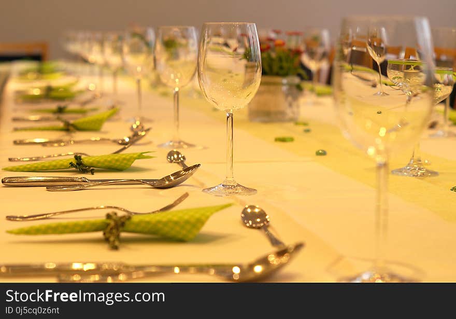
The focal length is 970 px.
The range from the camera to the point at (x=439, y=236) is 827 mm.
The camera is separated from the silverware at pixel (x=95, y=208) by 862 mm.
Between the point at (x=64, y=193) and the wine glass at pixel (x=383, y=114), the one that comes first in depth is the wine glass at pixel (x=383, y=114).
